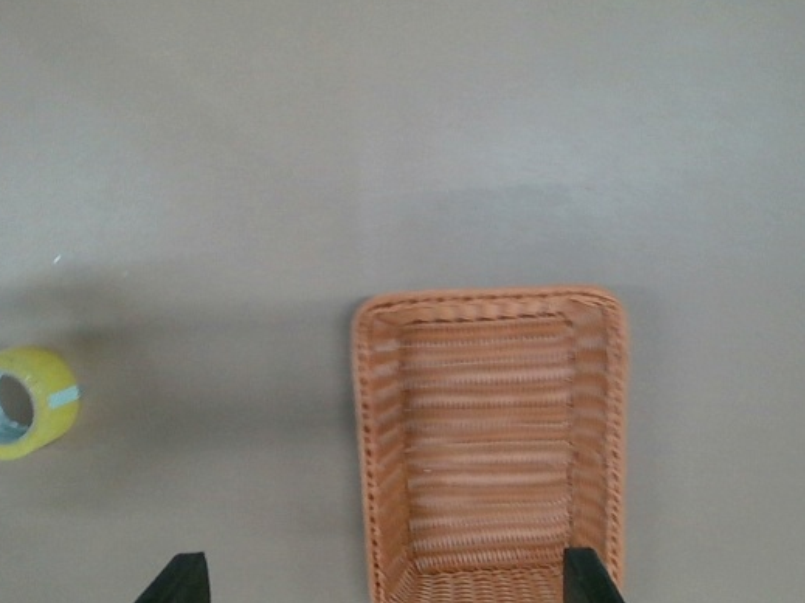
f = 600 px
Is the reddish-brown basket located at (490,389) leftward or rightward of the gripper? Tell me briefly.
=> My answer: right.
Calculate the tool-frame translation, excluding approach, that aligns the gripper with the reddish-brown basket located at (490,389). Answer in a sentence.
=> It's 3.1 inches right and 1.6 inches down in the gripper's frame.
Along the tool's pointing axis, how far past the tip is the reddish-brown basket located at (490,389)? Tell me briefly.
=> Approx. 17.3 inches.
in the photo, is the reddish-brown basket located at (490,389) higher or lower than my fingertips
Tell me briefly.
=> In the photo, the reddish-brown basket located at (490,389) appears higher than the fingertips.
